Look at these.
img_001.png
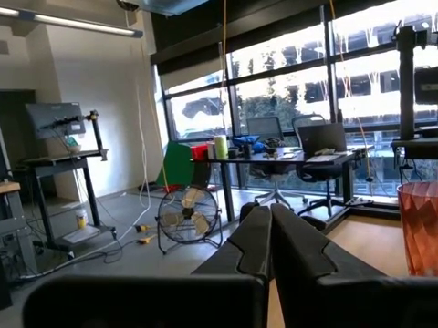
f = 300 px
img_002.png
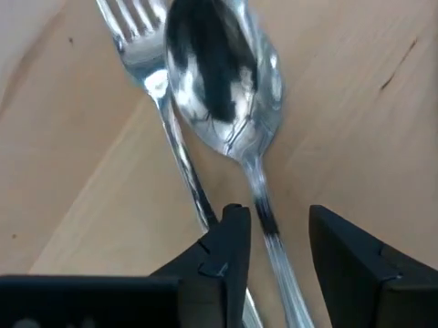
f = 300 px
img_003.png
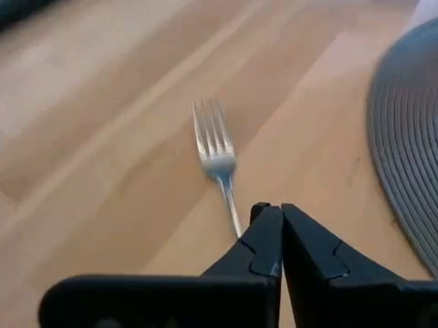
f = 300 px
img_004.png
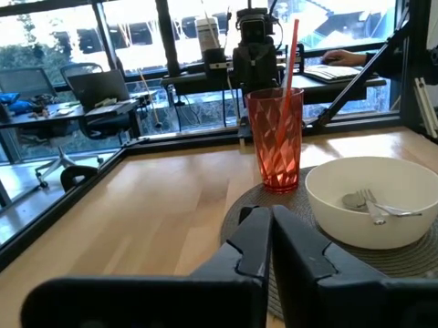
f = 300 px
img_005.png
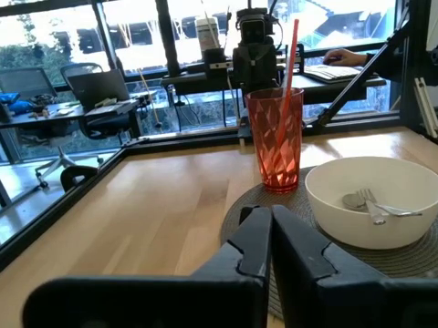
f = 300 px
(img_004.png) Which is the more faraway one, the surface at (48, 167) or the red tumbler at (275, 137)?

The surface at (48, 167).

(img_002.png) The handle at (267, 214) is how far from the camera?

Around 0.12 m.

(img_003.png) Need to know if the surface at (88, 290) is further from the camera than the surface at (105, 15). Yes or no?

No.

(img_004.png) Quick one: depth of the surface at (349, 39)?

Around 2.86 m.

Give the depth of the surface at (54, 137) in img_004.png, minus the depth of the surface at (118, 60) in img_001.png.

-2.01 m.

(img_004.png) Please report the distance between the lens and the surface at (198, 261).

Around 0.35 m.

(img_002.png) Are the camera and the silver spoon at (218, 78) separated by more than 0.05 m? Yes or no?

Yes.

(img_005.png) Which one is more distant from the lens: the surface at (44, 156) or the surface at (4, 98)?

The surface at (44, 156).

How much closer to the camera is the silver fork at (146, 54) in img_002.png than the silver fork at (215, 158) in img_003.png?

0.10 m.

